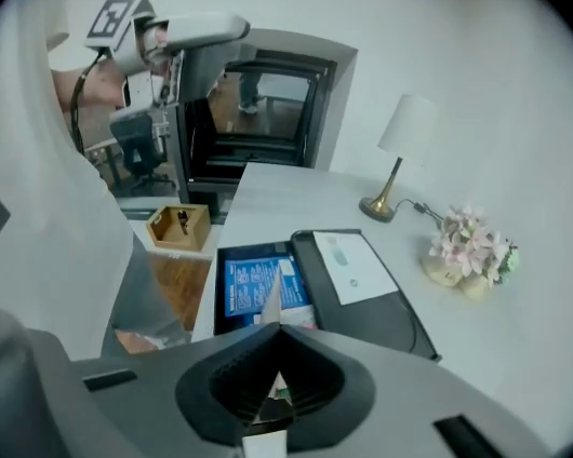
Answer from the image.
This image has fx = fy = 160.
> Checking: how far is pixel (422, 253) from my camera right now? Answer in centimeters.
40.8
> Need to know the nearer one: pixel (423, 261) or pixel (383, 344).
pixel (383, 344)
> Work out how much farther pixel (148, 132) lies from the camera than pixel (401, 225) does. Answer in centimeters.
83.0
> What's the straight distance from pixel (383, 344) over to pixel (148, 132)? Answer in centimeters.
236.9
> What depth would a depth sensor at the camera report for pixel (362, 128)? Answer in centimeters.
70.5
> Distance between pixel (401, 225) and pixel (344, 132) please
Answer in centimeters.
51.0
